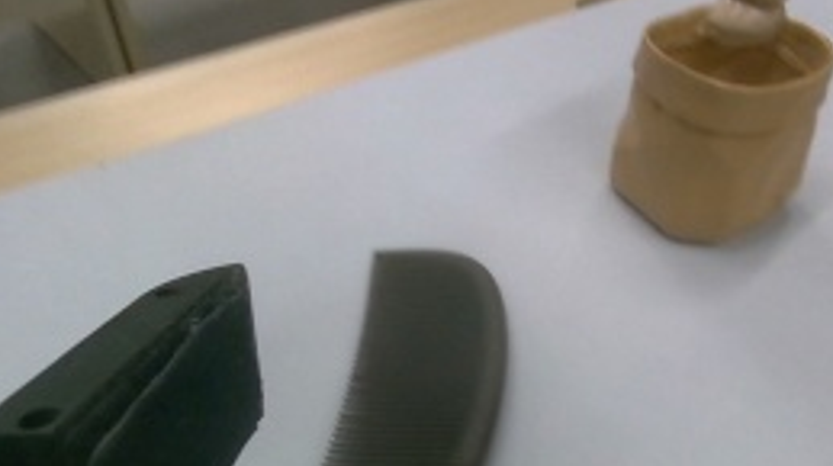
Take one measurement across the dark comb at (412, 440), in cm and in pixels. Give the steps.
Physical span ≈ 4.7 cm
Edge pixels: (337, 427), (486, 453)
Span in pixels = √((486 - 337)² + (453 - 427)²) = 151 px
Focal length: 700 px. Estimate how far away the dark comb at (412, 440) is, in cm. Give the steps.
Distance = focal length · physical span / span in pixels = 700 · 4.7 / 151 = 21.8 cm
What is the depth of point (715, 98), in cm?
24.6
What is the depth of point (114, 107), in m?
0.368
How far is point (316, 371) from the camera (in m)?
0.235
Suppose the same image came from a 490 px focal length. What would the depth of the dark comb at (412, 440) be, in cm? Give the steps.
Distance = focal length · physical span / span in pixels = 490 · 4.7 / 151 = 15.3 cm
